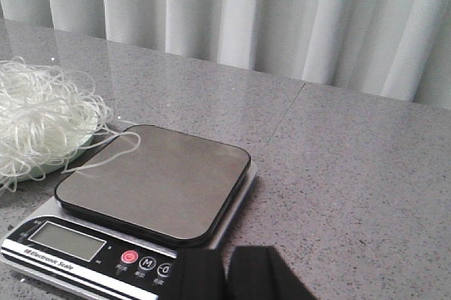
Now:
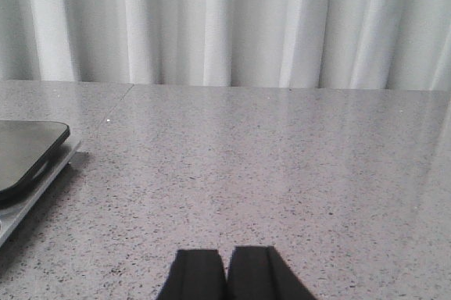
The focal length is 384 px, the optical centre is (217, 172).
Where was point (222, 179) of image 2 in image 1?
[395, 252]
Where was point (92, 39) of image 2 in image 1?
[275, 28]
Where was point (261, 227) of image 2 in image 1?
out of view
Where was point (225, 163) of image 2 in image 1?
[400, 228]
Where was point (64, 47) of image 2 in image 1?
[246, 35]
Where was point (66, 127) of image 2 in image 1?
[248, 158]
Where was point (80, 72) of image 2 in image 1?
[255, 60]
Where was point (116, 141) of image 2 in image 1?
[285, 165]
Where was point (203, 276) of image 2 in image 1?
on the gripper
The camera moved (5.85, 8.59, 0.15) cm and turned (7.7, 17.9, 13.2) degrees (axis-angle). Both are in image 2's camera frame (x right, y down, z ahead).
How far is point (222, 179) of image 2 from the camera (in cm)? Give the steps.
In image 1: (395, 252)
Lens distortion: small
With the camera's turn undone = (395, 252) rotated by (-7.7, -17.9, -13.2) degrees = (286, 270)
Parallax in y = 270 - 179 = 91 px
Pixels from centre = 270 - 172 = 98 px
Depth = (focal length * move down - pixels from centre * move ahead) / parallax = (384 * 8.59 - 98 * 0.15) / 91 = (3298.56 - 14.7) / 91 = 3283.86 / 91 = 36.1 cm
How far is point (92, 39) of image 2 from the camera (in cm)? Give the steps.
In image 1: (275, 28)
Lens distortion: small
With the camera's turn undone = (275, 28) rotated by (-7.7, -17.9, -13.2) degrees = (127, 87)
Parallax in y = 87 - 39 = 48 px
Pixels from centre = 87 - 172 = -85 px
Depth = (focal length * move down - pixels from centre * move ahead) / parallax = (384 * 8.59 - (-85) * 0.15) / 48 = (3298.56 - (-12.75)) / 48 = 3311.31 / 48 = 69.0 cm
